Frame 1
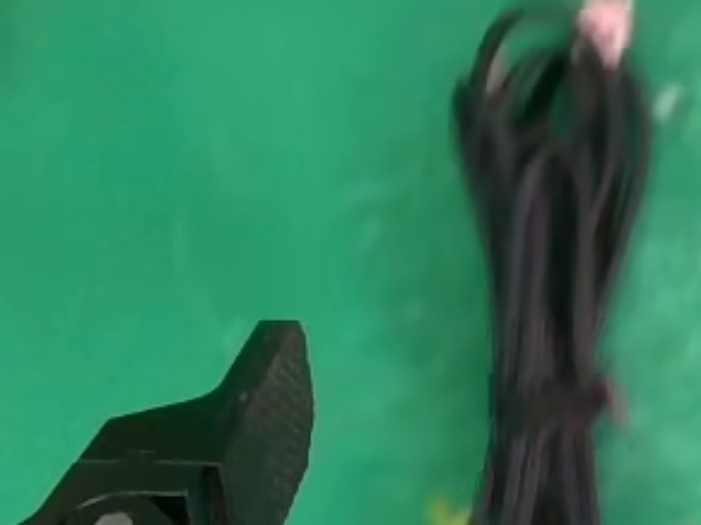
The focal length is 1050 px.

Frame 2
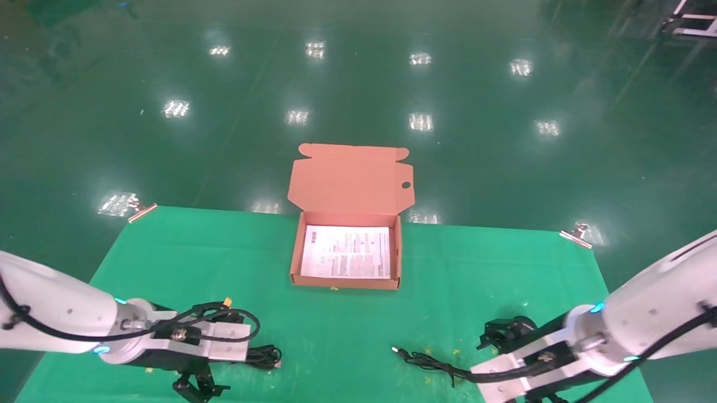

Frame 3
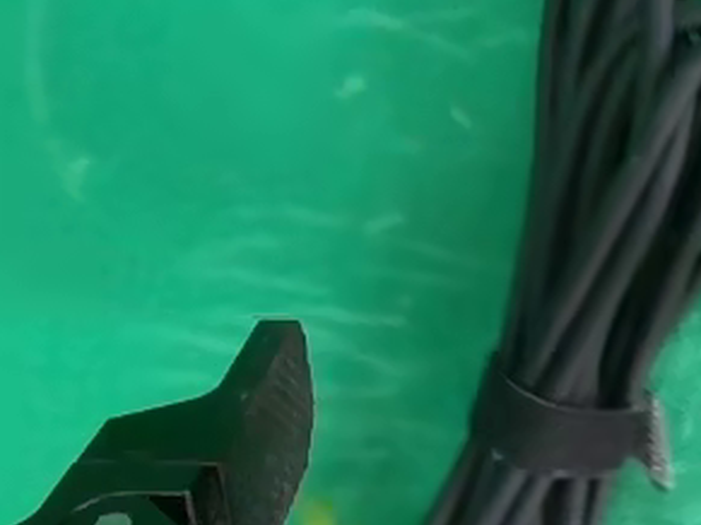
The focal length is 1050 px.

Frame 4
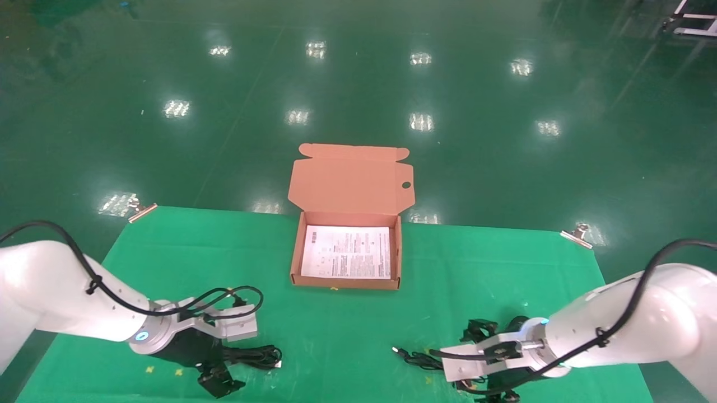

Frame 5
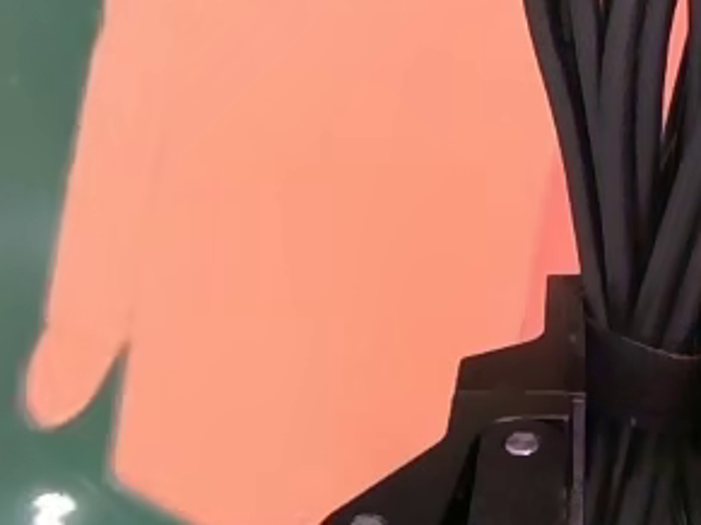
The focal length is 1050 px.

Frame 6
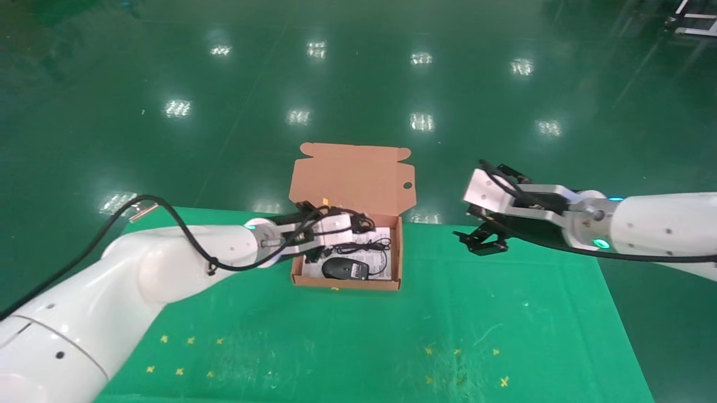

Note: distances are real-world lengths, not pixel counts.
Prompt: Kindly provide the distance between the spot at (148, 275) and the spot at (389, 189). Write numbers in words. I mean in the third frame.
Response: four centimetres

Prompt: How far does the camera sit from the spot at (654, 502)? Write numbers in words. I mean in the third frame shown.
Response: eighteen centimetres

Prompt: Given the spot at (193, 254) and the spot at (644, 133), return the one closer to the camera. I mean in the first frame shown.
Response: the spot at (644, 133)

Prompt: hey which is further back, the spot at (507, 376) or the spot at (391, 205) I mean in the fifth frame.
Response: the spot at (391, 205)

